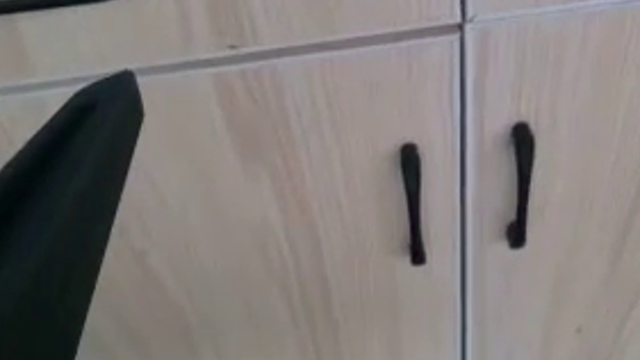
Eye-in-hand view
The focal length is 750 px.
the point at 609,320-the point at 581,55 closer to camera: point at 581,55
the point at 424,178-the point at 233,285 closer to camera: point at 424,178
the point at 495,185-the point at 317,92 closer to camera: point at 317,92
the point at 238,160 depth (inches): 19.1
